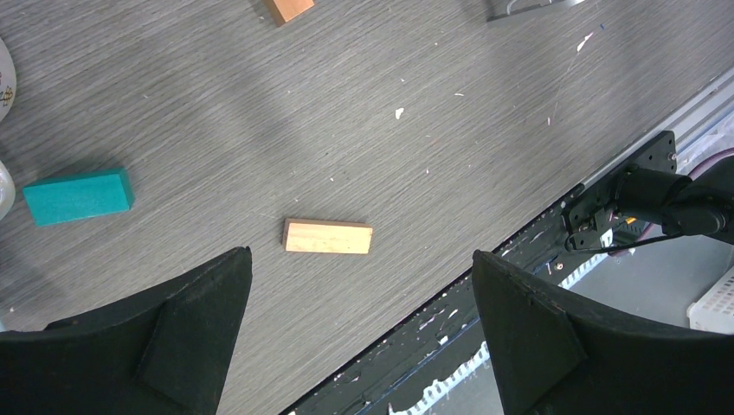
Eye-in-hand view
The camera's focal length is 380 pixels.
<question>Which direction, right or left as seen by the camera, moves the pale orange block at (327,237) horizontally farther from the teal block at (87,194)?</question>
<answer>right</answer>
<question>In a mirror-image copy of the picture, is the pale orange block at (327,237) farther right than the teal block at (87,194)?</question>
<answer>no</answer>
